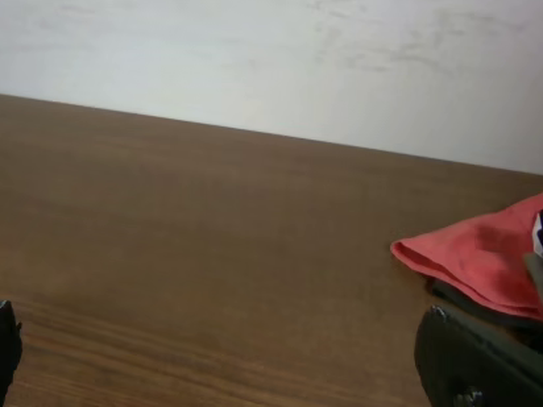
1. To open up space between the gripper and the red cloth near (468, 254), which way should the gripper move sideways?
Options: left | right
left
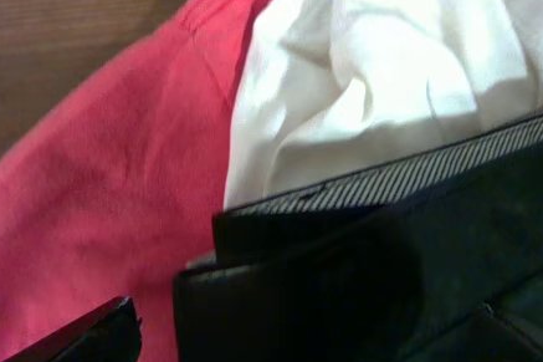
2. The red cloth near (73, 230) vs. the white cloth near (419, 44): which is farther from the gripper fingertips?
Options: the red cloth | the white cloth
the white cloth
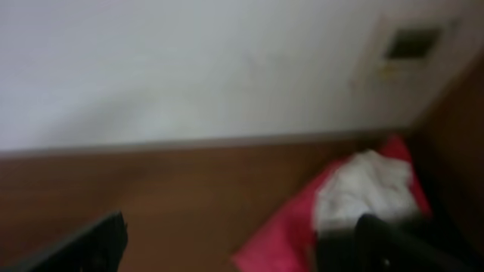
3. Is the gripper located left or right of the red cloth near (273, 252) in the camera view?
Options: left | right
left
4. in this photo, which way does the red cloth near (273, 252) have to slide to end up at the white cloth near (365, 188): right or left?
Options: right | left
right
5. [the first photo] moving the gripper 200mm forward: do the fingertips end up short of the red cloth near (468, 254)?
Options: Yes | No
Yes
